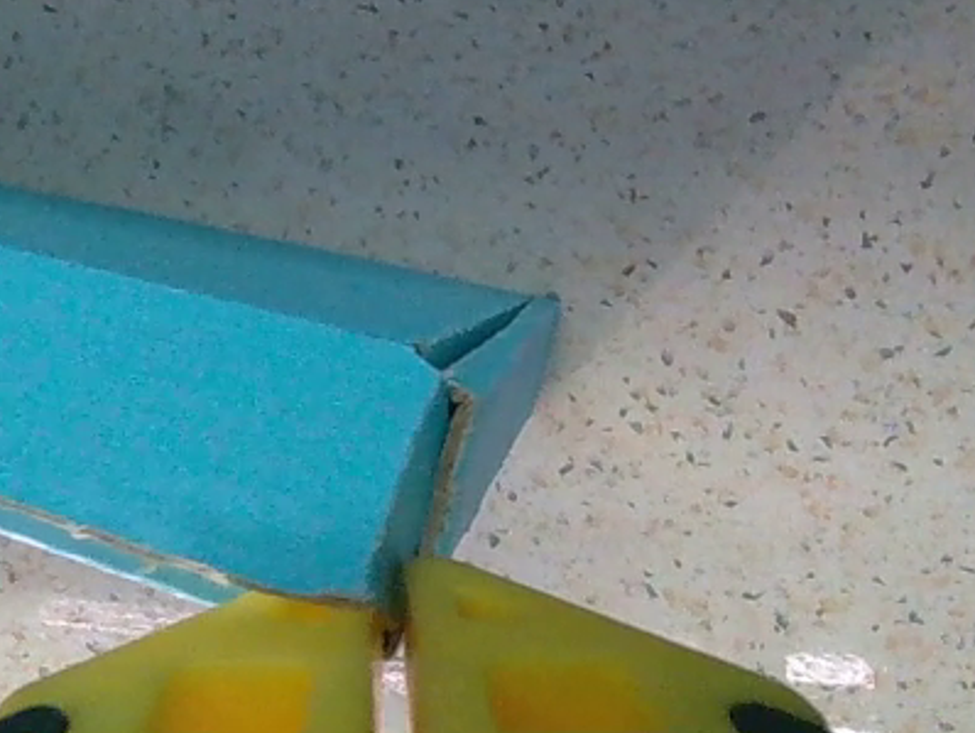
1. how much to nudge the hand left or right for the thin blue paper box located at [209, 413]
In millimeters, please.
left 18 millimeters
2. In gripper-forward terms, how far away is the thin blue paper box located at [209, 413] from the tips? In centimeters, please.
0.9 centimeters
